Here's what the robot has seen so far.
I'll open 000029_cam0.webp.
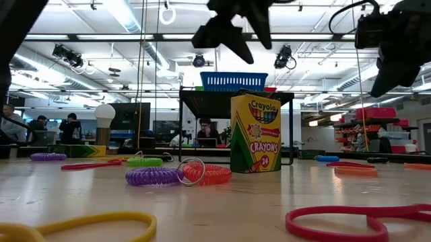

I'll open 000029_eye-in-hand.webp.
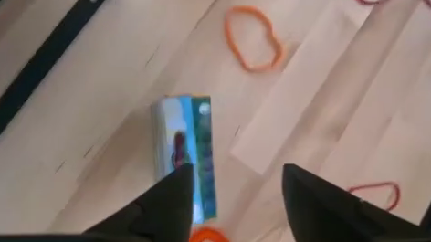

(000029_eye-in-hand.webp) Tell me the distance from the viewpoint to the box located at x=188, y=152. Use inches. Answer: 6.5
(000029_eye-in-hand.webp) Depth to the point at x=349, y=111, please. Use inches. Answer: 12.2
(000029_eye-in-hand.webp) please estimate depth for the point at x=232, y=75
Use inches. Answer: 10.8
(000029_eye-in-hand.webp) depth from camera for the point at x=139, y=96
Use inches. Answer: 9.9
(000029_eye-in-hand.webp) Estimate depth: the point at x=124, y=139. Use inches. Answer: 9.7
